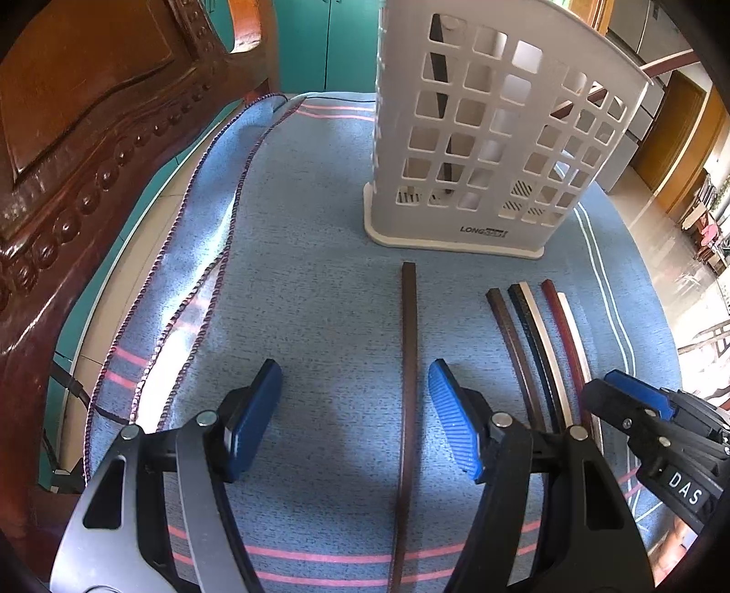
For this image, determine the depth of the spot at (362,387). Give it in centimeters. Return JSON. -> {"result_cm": 14.3}
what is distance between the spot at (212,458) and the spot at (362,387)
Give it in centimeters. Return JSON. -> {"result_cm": 9.3}
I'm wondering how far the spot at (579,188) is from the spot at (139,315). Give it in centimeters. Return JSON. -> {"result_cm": 31.1}
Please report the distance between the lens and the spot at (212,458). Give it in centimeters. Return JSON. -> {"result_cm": 6.1}
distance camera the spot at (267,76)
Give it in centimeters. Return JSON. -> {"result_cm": 22.4}
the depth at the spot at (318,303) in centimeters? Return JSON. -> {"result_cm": 16.4}
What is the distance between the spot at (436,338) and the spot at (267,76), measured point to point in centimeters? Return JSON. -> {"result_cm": 30.4}
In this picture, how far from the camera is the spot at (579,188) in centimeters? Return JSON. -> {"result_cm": 13.8}
